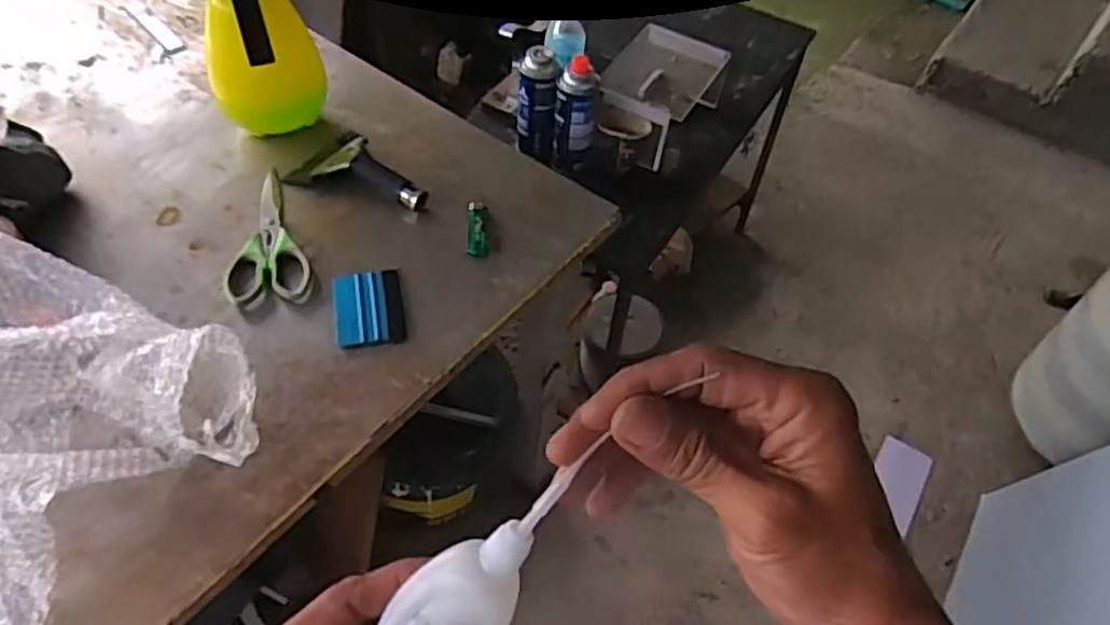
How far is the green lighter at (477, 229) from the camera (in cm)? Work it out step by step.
Opposite edges: (479, 201), (477, 258)
Real size across the view ≈ 6.8 cm
Size in pixels = √((479 − 477)² + (258 − 201)²) = 57 px
Focal length ≈ 740 px
Distance = focal length × real size / size in pixels = 740 × 6.8 / 57 = 88.3 cm
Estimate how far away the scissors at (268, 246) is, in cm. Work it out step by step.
Opposite edges: (277, 174), (227, 298)
Real size across the view ≈ 15.7 cm
Size in pixels = √((277 − 227)² + (298 − 174)²) = 134 px
Distance = focal length × real size / size in pixels = 740 × 15.7 / 134 = 86.7 cm
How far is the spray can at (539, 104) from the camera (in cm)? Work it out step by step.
Opposite edges: (540, 45), (534, 158)
Real size across the view ≈ 18.0 cm
Size in pixels = √((540 − 534)² + (158 − 45)²) = 113 px
Distance = focal length × real size / size in pixels = 740 × 18.0 / 113 = 117.9 cm
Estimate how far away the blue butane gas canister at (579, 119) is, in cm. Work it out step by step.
Opposite edges: (580, 53), (572, 170)
Real size across the view ≈ 18.5 cm
Size in pixels = √((580 − 572)² + (170 − 53)²) = 117 px
Distance = focal length × real size / size in pixels = 740 × 18.5 / 117 = 117.0 cm
